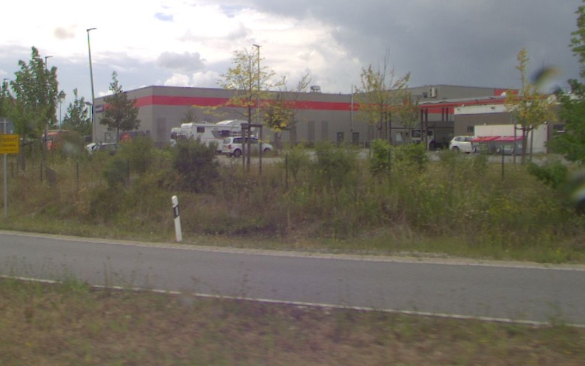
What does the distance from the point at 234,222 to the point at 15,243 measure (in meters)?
6.11

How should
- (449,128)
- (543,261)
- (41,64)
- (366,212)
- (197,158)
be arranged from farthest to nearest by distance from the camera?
(449,128) > (41,64) > (197,158) > (366,212) > (543,261)

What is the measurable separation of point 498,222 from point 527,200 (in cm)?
153

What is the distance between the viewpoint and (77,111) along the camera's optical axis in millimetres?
54201

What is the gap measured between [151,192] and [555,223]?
11449mm

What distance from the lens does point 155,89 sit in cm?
6804

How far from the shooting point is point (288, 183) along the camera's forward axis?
18992 mm

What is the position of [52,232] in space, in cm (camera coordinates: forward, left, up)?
(1518, 614, -122)

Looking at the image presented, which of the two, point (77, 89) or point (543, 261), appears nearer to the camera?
point (543, 261)

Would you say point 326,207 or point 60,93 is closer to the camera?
point 326,207

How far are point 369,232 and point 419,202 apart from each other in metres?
1.64

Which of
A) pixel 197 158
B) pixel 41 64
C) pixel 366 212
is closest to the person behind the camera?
pixel 366 212

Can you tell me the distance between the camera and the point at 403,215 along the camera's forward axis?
637 inches

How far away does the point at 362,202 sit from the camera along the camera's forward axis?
55.1 ft

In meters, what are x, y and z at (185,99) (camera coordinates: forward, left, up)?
(70.14, 12.43, 9.25)

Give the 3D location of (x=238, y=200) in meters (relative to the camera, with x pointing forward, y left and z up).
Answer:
(18.15, 1.62, -0.51)

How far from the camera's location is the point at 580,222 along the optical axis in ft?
49.0

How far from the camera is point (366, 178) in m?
17.9

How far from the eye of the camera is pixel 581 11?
16.3 meters

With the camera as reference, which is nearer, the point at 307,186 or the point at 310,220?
the point at 310,220

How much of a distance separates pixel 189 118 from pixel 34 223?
4353cm

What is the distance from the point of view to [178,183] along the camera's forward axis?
19732mm

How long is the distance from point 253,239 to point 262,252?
344 centimetres
